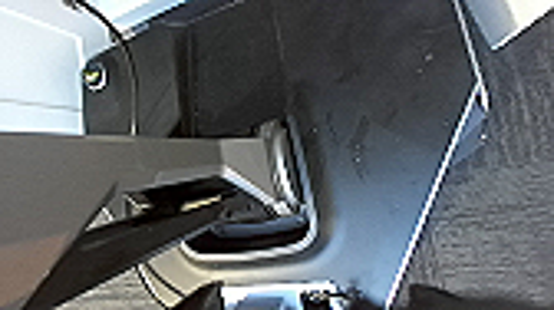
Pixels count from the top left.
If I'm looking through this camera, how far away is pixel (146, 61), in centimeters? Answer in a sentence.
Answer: Pixel (146, 61) is at a depth of 52.3 cm.
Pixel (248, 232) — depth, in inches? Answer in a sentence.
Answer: Pixel (248, 232) is at a depth of 18.2 in.
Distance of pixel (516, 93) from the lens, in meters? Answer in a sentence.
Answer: From the viewpoint of this photo, pixel (516, 93) is 0.561 m away.
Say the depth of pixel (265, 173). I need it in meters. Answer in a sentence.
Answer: Pixel (265, 173) appears at a camera distance of 0.310 m.
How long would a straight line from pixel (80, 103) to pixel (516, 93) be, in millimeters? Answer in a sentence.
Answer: The distance separating pixel (80, 103) and pixel (516, 93) is roughly 925 mm.
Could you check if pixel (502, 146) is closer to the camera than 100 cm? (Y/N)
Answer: Y
